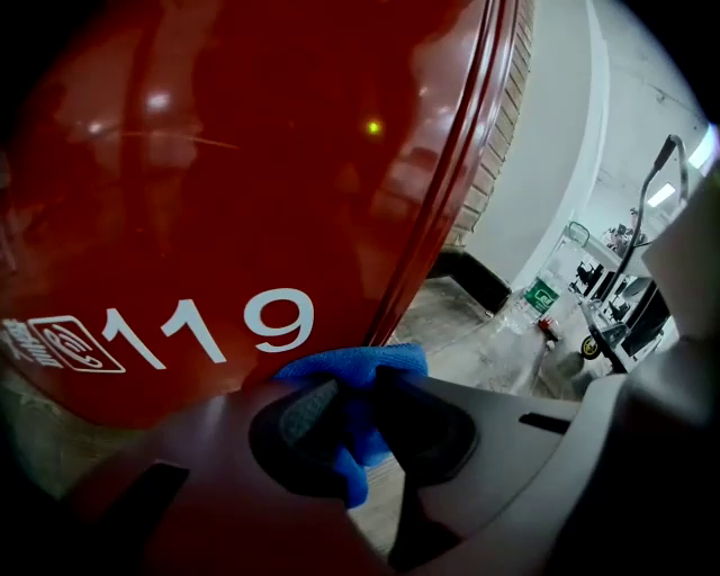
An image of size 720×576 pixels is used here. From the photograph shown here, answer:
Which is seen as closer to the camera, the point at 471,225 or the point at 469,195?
the point at 469,195

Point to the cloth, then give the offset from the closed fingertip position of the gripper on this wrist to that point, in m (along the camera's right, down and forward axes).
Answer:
(357, 370), offset (-0.010, -0.007, -0.023)

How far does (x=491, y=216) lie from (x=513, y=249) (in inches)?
4.75

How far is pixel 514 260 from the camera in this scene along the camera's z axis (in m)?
0.390

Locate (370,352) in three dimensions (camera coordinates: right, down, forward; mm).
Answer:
(6, 37, 90)

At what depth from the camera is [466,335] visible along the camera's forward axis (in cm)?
35.1

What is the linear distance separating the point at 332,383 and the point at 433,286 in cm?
46.0

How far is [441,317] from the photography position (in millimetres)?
381

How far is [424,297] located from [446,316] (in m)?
0.073

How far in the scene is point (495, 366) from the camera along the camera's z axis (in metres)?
0.297

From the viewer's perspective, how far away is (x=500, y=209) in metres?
0.398

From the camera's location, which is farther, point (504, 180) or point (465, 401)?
point (504, 180)

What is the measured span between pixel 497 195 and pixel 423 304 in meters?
0.409

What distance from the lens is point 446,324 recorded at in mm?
366

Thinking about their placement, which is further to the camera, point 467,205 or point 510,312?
point 510,312

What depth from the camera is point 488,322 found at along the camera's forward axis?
1.344ft

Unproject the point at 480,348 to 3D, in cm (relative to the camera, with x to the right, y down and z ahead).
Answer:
(27.8, 14.4, 33.1)

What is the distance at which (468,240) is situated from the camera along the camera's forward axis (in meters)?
0.495

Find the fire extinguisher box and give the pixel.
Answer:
(225,169)
